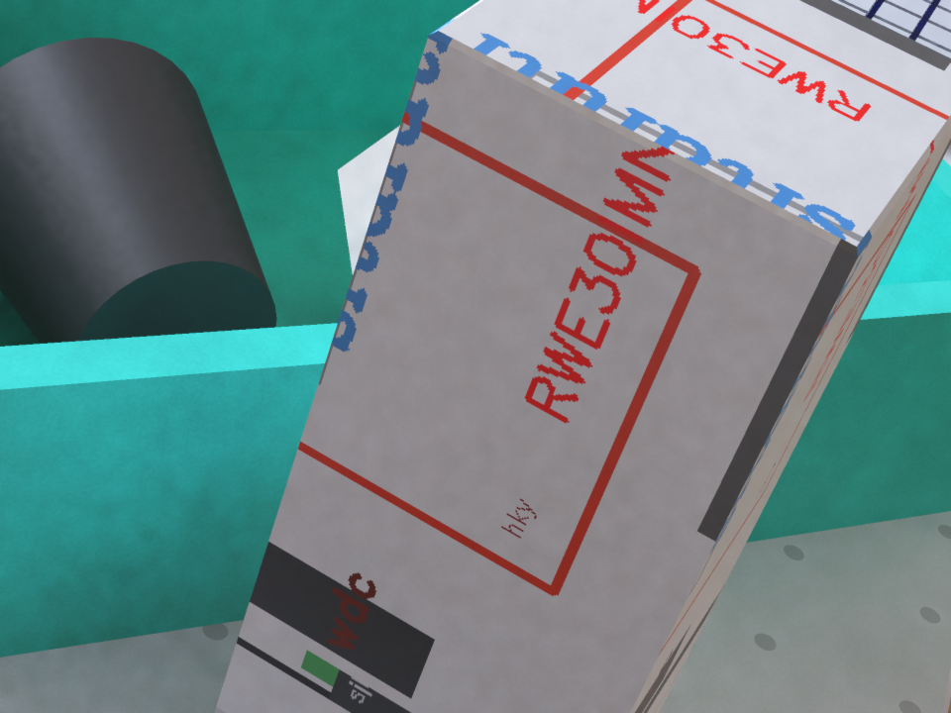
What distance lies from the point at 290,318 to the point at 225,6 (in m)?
0.099

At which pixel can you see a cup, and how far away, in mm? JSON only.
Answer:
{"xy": [118, 201], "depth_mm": 441}

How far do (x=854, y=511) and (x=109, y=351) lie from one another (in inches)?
9.14

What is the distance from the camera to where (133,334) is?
0.438 metres

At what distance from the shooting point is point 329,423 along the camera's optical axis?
0.297m

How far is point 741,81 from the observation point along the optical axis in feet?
0.901

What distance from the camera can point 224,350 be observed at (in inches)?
15.35

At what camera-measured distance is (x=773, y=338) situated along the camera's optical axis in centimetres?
25.7

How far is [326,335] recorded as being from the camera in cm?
40.4

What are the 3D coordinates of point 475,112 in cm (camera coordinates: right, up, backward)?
(0.0, 3.3, -26.2)

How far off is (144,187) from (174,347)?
0.230ft

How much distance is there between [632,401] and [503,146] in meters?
0.040

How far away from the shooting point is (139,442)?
38.7cm

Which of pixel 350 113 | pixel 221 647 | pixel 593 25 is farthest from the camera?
pixel 350 113

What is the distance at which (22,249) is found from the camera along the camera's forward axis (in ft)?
1.470

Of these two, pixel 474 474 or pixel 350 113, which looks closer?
pixel 474 474

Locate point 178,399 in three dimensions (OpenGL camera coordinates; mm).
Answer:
(-58, -8, -384)

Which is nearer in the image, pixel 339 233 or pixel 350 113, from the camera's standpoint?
pixel 339 233
